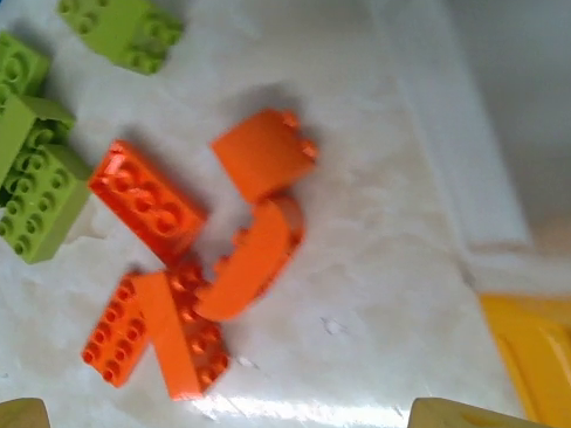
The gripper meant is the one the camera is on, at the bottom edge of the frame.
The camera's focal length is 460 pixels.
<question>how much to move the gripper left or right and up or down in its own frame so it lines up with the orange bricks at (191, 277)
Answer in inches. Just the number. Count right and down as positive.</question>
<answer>(-0.7, 1.7)</answer>
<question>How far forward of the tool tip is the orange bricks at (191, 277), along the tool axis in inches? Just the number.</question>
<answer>5.3</answer>
